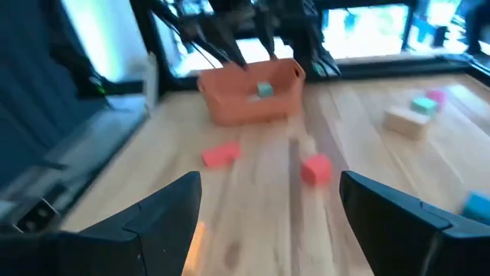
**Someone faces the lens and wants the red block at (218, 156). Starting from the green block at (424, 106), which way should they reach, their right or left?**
Right

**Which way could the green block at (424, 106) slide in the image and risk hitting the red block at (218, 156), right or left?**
Left

